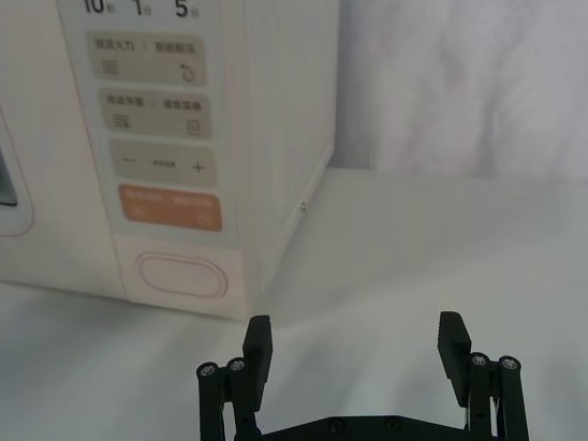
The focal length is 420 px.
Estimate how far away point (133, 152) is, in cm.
21.6
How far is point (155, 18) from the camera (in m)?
0.18
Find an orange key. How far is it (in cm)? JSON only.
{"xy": [170, 207], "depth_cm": 22.8}
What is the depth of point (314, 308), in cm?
29.0
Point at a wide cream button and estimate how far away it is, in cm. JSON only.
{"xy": [182, 276], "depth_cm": 25.0}
